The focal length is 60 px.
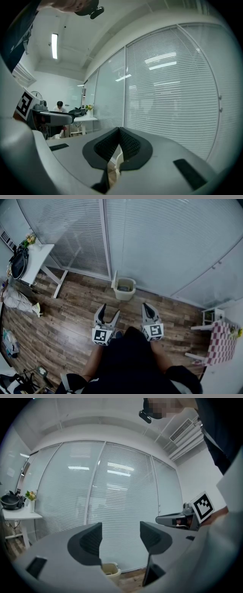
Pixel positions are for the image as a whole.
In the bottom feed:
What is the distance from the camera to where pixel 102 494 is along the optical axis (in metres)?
0.649

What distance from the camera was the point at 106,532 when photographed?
23.38 inches

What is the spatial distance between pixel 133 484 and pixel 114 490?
28.3 centimetres

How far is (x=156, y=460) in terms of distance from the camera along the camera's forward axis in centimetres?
105.1

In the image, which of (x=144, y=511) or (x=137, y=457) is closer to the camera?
(x=144, y=511)

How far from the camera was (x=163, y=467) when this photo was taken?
1.084 m

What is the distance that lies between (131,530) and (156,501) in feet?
1.954

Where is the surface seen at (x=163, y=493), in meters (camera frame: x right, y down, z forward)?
(0.754, -0.029, 0.920)

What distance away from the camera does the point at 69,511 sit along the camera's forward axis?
1.664 ft

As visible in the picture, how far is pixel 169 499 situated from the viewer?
95.5cm

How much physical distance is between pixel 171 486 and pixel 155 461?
2.134ft

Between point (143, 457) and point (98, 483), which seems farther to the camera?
point (143, 457)

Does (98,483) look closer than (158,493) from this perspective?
Yes

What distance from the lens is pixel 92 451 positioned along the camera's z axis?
678 mm

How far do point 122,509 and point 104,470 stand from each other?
557 millimetres

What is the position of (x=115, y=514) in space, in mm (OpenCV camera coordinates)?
(-74, 229, 656)

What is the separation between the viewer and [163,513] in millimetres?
851
